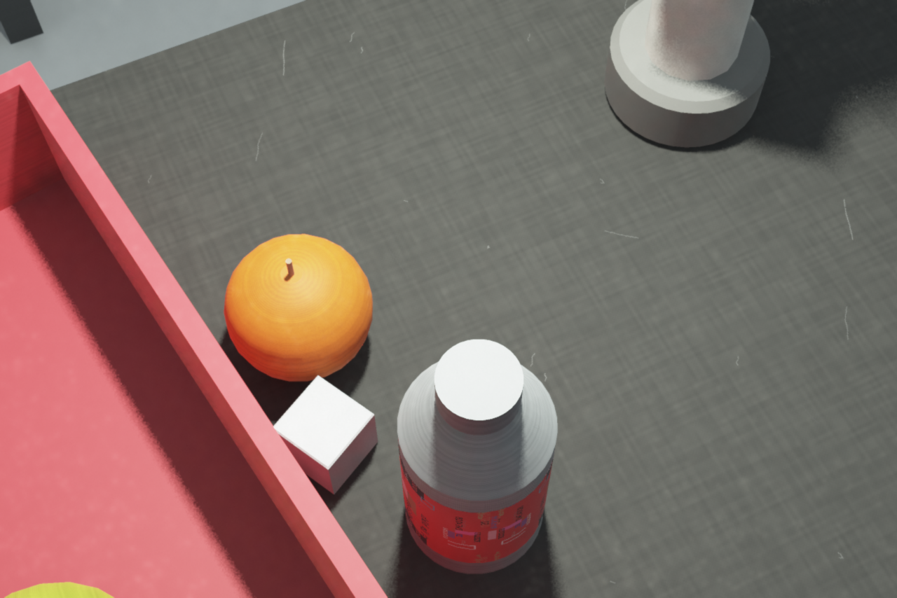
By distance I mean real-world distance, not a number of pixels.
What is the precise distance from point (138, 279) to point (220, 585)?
0.437 ft

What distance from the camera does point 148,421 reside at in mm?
558

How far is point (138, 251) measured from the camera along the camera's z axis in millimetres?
515

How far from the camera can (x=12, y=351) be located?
574mm

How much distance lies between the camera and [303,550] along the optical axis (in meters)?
0.529

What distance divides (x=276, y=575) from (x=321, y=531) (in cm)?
7.7

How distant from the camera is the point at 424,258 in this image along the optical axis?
0.600m

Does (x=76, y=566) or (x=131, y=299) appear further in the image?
(x=131, y=299)

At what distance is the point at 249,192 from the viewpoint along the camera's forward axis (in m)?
0.619

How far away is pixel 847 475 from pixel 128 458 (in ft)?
1.007

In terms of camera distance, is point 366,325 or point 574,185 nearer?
point 366,325

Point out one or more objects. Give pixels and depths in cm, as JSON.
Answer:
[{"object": "block", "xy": [327, 433], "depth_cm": 52.5}]

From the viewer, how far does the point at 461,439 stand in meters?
0.440

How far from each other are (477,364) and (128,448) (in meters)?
0.193

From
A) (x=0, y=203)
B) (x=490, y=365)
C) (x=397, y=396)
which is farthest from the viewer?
(x=0, y=203)

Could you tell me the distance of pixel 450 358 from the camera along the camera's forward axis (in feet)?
1.428

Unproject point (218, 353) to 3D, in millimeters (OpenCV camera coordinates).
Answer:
(-88, 21, 493)

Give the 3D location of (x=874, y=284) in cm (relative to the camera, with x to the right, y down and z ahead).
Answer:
(19.7, -0.7, 59.2)
